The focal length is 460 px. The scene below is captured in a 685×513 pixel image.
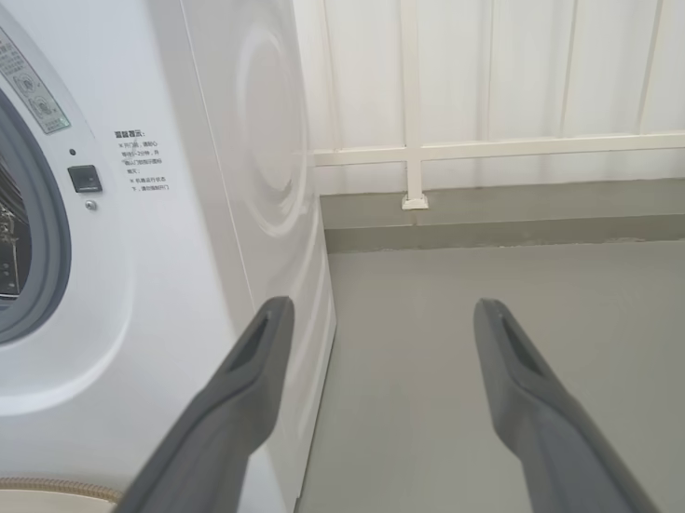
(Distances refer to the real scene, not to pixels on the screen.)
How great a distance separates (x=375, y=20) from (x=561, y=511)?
1.280m

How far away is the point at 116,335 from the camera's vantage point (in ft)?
1.433

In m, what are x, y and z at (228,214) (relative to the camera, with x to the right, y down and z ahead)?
(-0.100, -0.037, 0.411)

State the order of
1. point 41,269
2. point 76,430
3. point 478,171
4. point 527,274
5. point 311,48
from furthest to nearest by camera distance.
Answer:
1. point 478,171
2. point 311,48
3. point 527,274
4. point 76,430
5. point 41,269

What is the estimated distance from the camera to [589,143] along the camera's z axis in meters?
1.157

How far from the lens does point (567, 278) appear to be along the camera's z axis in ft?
3.303

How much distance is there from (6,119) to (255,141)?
0.677 feet

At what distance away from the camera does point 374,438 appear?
0.681 meters

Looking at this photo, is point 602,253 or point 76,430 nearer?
point 76,430

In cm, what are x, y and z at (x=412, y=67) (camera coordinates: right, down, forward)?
(17.0, -46.2, 112.6)

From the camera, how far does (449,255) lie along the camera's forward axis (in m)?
1.166

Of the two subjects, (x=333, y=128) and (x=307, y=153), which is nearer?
(x=307, y=153)

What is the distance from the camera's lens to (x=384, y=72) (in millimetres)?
1220

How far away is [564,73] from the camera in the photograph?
115.0 centimetres

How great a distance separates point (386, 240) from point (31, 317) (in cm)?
87.6

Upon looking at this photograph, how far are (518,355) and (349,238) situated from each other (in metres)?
1.142

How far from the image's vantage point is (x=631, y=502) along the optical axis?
5.7 cm
